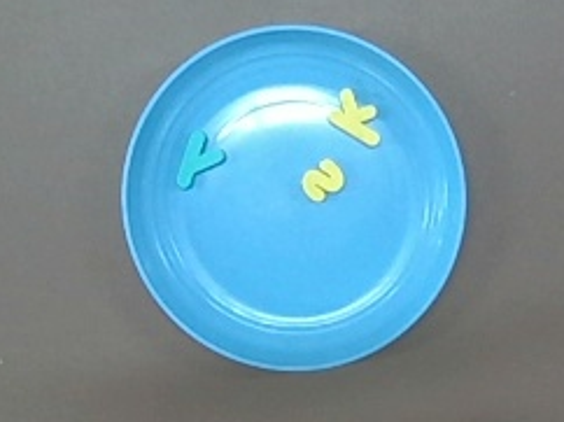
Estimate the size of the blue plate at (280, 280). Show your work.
Physical span: about 19.9 cm
Edge pixels: (294, 26), (294, 371)
Span in the image = 371 - 26 = 345 px
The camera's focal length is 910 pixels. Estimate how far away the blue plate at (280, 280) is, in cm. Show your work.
Depth = focal length * physical span / span in the image = 910 * 19.9 / 345 = 52.5 cm
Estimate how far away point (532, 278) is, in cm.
55.6
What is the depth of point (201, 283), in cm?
54.3
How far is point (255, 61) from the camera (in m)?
0.52
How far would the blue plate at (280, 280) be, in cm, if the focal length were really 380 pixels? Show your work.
Depth = focal length * physical span / span in the image = 380 * 19.9 / 345 = 21.9 cm
